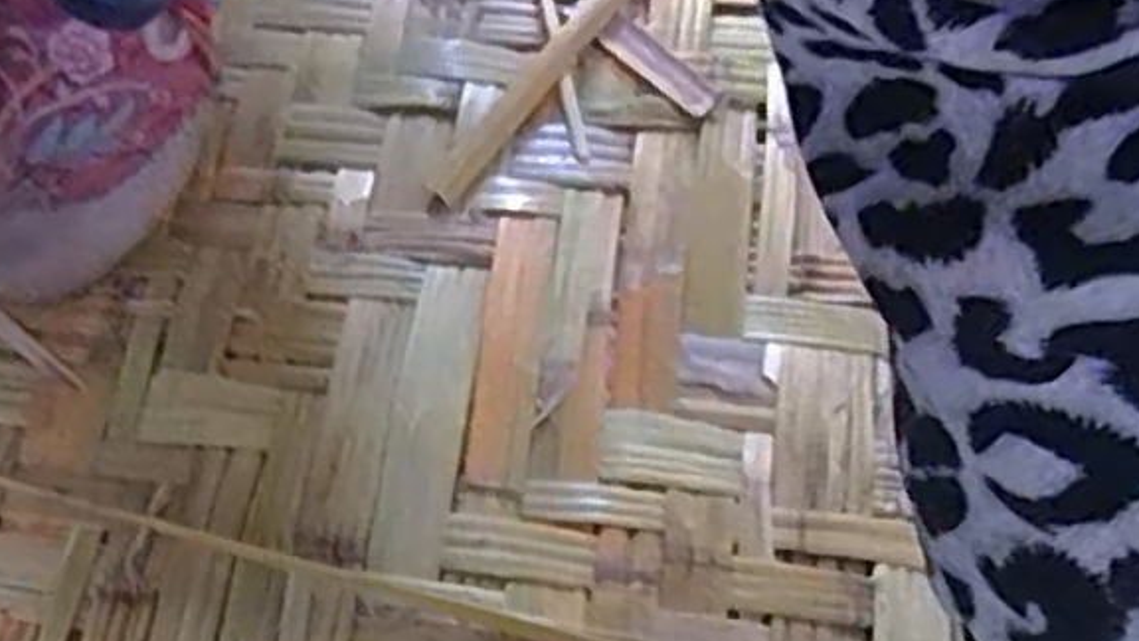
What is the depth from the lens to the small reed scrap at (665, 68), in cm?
46.2
